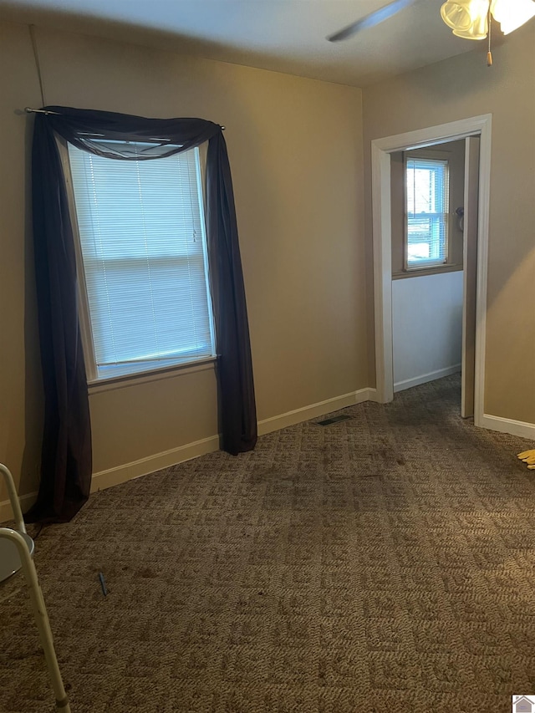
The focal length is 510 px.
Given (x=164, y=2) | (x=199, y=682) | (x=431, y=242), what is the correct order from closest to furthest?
(x=199, y=682)
(x=164, y=2)
(x=431, y=242)

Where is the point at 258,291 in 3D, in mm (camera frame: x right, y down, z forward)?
(-61, -454, 3521)

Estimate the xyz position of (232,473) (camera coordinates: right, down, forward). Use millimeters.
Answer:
(-214, 721, 3119)

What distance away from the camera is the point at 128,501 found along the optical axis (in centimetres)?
284

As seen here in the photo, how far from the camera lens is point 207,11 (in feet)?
8.16

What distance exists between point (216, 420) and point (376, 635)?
6.23ft

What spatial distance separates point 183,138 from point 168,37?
0.51 meters

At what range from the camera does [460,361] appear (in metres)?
5.12

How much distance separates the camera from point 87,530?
101 inches

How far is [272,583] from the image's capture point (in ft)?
6.86

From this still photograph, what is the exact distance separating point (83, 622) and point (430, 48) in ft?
11.7

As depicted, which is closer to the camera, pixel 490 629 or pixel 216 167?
pixel 490 629

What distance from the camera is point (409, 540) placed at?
7.63 ft

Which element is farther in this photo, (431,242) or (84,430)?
(431,242)

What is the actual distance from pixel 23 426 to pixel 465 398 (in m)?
2.95

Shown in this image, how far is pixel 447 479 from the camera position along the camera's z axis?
2875mm

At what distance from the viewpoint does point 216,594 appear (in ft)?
6.71

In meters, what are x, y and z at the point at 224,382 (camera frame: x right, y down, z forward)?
(-0.28, 0.17, 3.33)

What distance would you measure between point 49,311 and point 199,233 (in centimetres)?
106

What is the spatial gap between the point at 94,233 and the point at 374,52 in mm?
2041

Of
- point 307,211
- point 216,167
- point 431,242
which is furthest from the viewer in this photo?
point 431,242

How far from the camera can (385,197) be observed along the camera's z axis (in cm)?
398

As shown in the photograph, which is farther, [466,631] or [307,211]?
[307,211]
